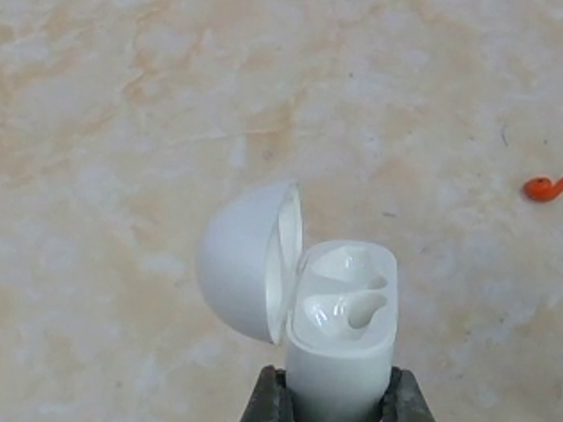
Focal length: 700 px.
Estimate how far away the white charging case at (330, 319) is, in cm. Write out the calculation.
Actual size ≈ 4.5 cm
Endpoints: (239, 197), (383, 391)
Size in the image = √((383 − 239)² + (391 − 197)²) = 242 px
Distance from the camera = focal length × actual size ÷ size in the image = 700 × 4.5 ÷ 242 = 13.0 cm
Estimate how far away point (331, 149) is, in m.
0.434
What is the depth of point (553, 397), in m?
0.376
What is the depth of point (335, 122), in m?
0.444
